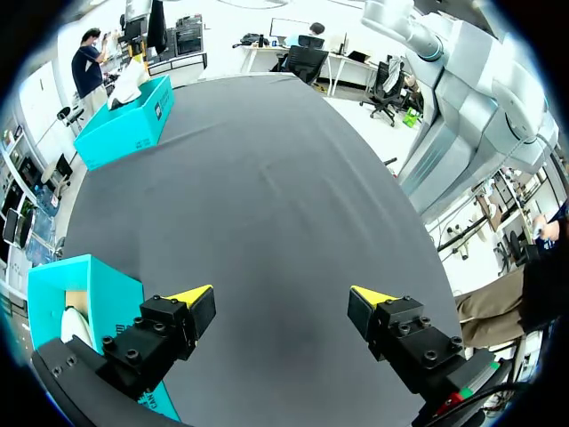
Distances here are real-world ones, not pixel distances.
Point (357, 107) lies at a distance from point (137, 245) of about 3.25m.
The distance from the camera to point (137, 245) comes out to 0.29m.
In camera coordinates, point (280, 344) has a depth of 0.24m.
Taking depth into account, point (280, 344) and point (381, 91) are 3.07m apart.
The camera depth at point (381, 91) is 2.00m.
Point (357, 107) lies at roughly 2.49m from the camera.
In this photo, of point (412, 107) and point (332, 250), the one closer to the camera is point (332, 250).
